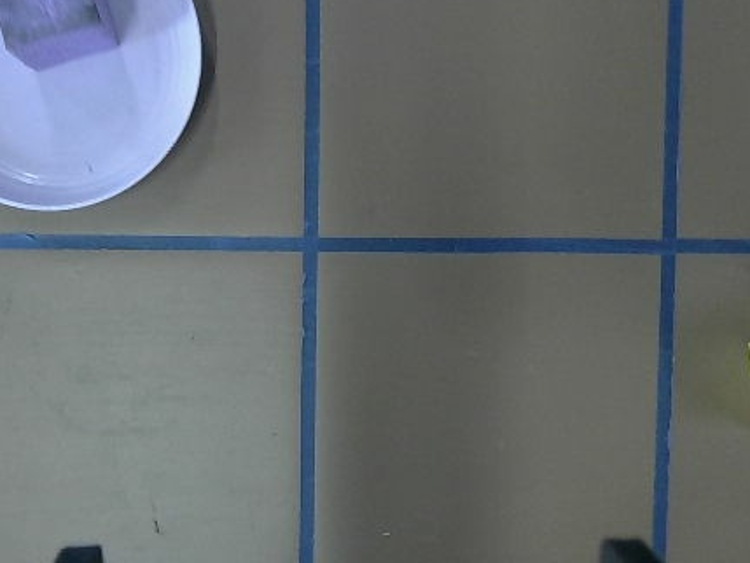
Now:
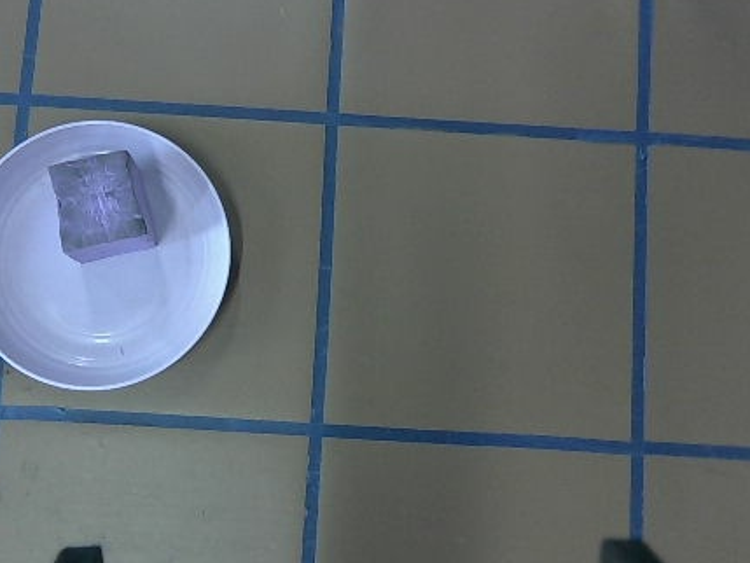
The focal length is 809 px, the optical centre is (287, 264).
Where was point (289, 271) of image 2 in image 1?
[271, 68]
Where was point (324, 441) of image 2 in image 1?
[319, 256]
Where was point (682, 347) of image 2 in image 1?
[722, 130]
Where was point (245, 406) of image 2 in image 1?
[231, 221]
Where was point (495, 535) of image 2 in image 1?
[510, 347]
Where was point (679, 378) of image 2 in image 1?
[717, 166]
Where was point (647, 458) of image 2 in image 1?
[680, 257]
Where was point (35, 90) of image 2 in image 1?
out of view
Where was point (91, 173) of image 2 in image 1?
out of view
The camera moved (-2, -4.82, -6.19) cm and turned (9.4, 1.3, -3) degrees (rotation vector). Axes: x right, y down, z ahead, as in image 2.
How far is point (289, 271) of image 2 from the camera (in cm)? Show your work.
Match in image 1: (271, 68)
Lens distortion: small
Without the rotation = (271, 68) rotated by (-9.4, -1.3, 3) degrees = (260, 203)
Shift in y = 203 − 271 = -68 px
Pixels from centre = 203 − 264 = -61 px
Depth = (focal length × move down − pixels from centre × move ahead) ÷ shift = (809 × (-4.82) − (-61) × (-6.19)) ÷ (-68) = (-3899.38 − 377.59) ÷ (-68) = -4276.97 ÷ (-68) = 62.9 cm
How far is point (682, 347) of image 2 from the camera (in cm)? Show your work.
Match in image 1: (722, 130)
Lens distortion: small
Without the rotation = (722, 130) rotated by (-9.4, -1.3, 3) degrees = (697, 287)
Shift in y = 287 − 347 = -60 px
Pixels from centre = 287 − 264 = 23 px
Depth = (focal length × move down − pixels from centre × move ahead) ÷ shift = (809 × (-4.82) − 23 × (-6.19)) ÷ (-60) = (-3899.38 − (-142.37)) ÷ (-60) = -3757.01 ÷ (-60) = 62.6 cm
